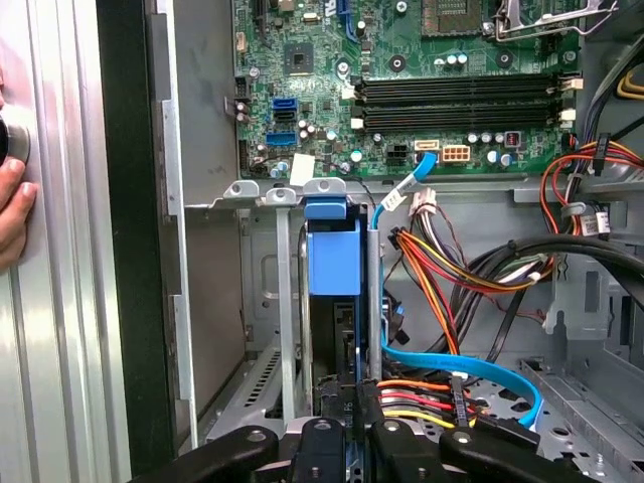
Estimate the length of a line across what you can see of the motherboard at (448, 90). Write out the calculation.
Real size ≈ 23.9 cm
Edge pixels: (235, 90), (575, 90)
Size in the image = 575 − 235 = 340 px
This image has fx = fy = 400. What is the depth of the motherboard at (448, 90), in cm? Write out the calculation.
Distance from the camera = focal length × real size / size in the image = 400 × 23.9 / 340 = 28.1 cm
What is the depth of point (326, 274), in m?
0.17
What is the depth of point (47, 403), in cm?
36.4
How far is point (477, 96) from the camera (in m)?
0.28
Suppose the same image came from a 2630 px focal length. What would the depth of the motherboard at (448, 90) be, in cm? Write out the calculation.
Distance from the camera = focal length × real size / size in the image = 2630 × 23.9 / 340 = 184.9 cm
